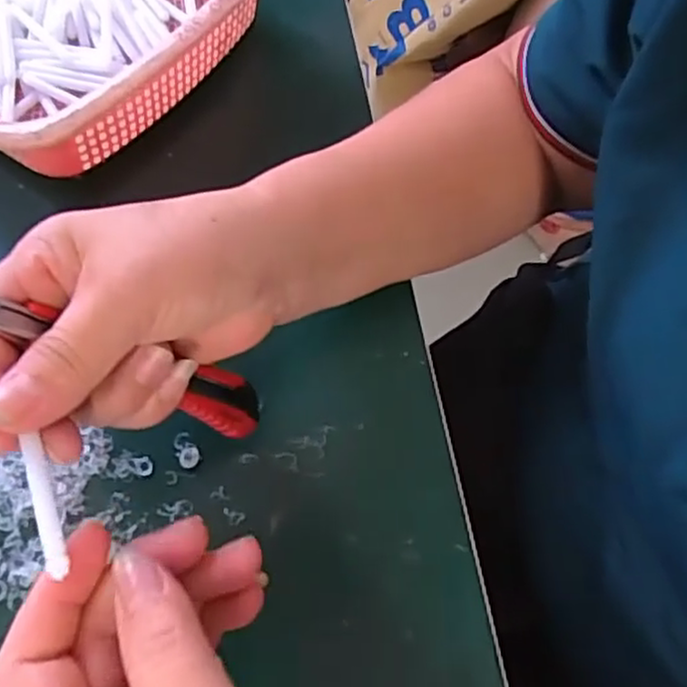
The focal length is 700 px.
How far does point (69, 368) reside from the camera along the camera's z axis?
0.215 m

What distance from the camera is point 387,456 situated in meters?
0.333

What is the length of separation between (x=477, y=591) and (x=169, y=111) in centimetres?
28.5

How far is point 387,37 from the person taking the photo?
118.7cm

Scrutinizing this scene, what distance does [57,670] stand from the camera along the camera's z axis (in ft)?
0.668

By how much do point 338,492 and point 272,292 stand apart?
107 mm

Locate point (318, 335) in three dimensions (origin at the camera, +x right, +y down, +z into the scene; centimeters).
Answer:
(-1.3, -0.6, 34.2)

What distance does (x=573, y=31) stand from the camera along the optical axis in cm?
28.9

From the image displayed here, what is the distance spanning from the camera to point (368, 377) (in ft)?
1.130

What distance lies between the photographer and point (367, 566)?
0.318 metres

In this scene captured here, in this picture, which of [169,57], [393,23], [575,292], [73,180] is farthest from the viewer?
[393,23]

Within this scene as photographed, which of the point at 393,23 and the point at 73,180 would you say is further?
the point at 393,23

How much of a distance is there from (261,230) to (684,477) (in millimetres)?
167

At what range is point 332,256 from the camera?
0.283 meters

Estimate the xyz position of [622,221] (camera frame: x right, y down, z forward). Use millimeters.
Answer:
(104, -48, 268)

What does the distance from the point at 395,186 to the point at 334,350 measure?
0.289 feet

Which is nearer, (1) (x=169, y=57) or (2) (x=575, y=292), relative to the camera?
(1) (x=169, y=57)

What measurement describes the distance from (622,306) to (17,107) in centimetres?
32.0

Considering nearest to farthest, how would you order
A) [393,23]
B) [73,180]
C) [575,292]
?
[73,180]
[575,292]
[393,23]

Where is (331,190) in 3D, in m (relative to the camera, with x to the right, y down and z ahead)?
(-0.006, -0.064, 0.279)

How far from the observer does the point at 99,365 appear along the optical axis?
22.1cm

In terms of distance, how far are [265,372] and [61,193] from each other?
0.493 feet
